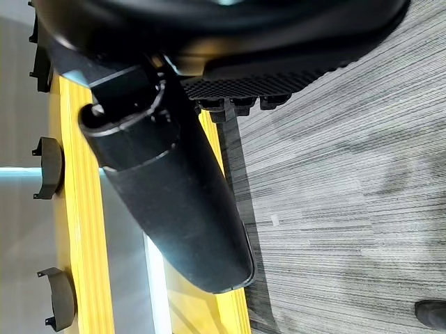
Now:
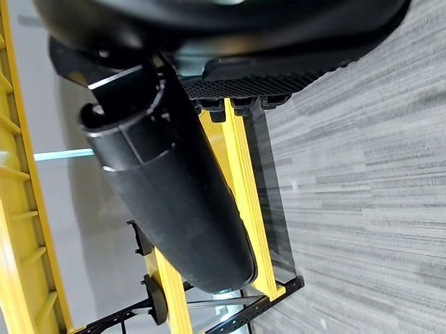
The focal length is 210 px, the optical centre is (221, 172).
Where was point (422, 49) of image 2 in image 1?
[422, 71]
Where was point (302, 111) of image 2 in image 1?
[285, 136]
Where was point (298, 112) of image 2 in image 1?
[280, 136]
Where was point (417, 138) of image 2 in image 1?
[423, 165]
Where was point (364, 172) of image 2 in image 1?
[362, 203]
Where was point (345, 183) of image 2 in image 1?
[339, 217]
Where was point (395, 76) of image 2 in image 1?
[392, 98]
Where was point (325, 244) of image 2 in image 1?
[316, 295]
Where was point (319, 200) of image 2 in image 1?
[307, 238]
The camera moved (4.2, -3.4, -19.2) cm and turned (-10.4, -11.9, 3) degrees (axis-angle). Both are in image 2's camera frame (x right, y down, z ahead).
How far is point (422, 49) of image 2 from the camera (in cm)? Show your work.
In image 1: (422, 71)
Lens distortion: too large to triangulate
Depth by eye ≈ 53.2 cm
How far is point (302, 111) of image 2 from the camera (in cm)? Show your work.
In image 1: (285, 136)
Lens distortion: small
With the camera's turn undone = (285, 136) rotated by (10.4, 11.9, -3) degrees = (339, 84)
Disparity in x = 339 − 302 = 37 px
Pixels from centre = 339 − 221 = 118 px
Depth = (focal length × move right − pixels from centre × move ahead) / disparity = (210 × 4.2 − 118 × (-19.2)) / 37 = (882 − (-2265.6)) / 37 = 3147.6 / 37 = 85.1 cm
